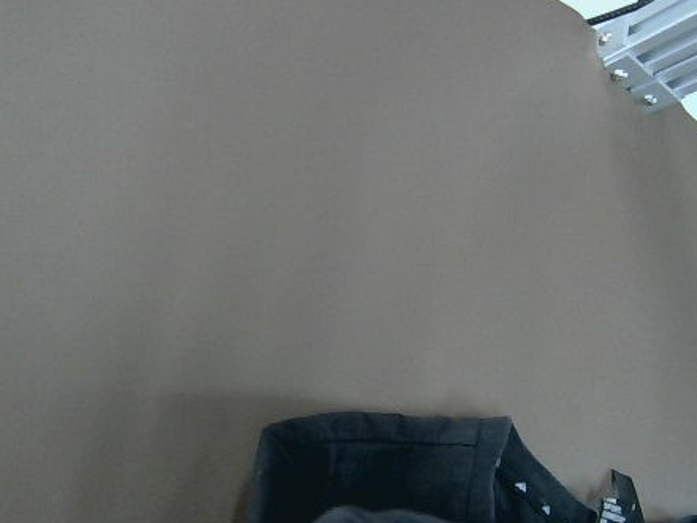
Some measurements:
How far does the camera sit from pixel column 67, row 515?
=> 248 mm.
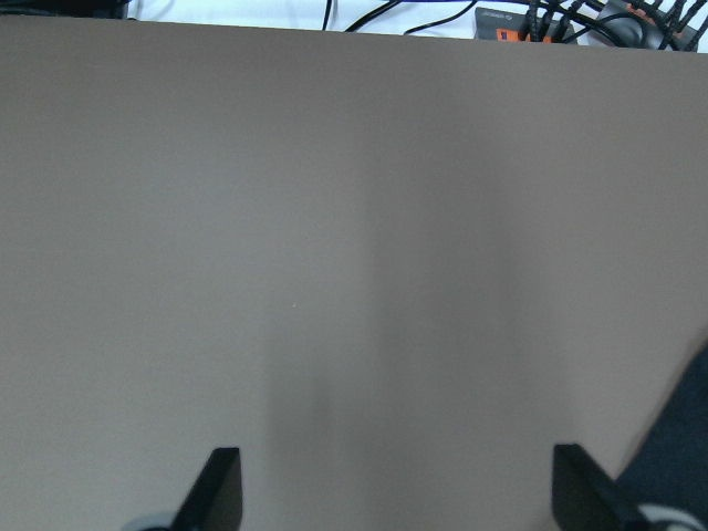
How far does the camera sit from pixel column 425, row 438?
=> 281 mm.
